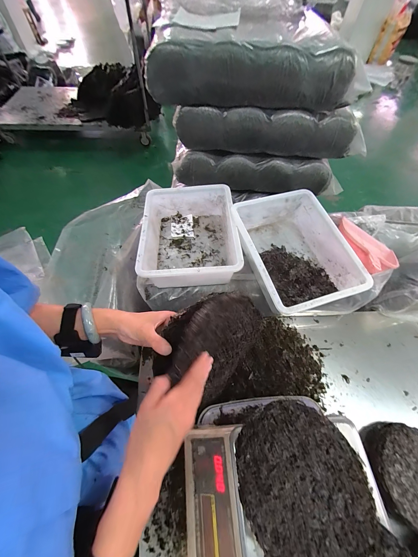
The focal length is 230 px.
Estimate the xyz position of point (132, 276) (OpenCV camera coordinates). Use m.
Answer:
(-0.280, -0.007, 0.827)

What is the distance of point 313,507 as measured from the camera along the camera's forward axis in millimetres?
331

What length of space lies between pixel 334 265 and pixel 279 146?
70.7 centimetres

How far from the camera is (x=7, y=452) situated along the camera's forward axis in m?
0.181

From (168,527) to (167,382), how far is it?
0.517 metres

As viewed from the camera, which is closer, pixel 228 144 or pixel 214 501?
pixel 214 501

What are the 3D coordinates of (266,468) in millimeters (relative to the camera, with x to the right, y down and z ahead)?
(90, 300, 359)

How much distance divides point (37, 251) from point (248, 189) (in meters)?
1.661

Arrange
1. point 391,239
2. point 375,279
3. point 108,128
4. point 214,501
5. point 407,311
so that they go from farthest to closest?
point 108,128, point 391,239, point 407,311, point 375,279, point 214,501

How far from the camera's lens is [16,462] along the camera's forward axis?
182 mm

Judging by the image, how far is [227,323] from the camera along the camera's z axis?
373mm

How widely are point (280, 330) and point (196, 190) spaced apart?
572 millimetres

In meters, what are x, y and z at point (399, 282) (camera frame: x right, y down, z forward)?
(0.700, 0.015, 0.831)

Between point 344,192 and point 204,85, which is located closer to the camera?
point 204,85

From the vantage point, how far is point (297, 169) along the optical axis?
1178mm

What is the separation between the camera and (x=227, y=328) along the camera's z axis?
1.248 feet

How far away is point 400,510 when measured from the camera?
1.678 feet

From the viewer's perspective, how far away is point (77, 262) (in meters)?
0.854

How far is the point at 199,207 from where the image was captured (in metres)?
0.832

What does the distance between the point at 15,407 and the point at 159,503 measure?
22.15 inches

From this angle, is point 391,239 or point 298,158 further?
point 298,158

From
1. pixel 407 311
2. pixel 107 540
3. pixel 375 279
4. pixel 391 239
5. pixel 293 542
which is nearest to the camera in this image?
pixel 107 540

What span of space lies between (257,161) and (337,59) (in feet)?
1.441
